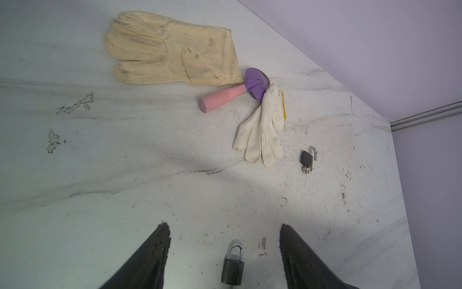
Reading the picture downward from its upper edge, which comes last, the lock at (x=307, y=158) or the white glove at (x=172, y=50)? The lock.
In Hebrew reading order, which of the white glove or the lock would be read first? The lock.
Would a gripper nudging the lock straight to the image's vertical midline push it right or left? Left.
Which would a lidar pulse from the camera bounce back from later: the padlock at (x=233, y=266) or the lock? The lock.
If the lens is focused on the lock, should I tell the photographer to turn the focus farther or nearer to sharpen the padlock? Nearer.
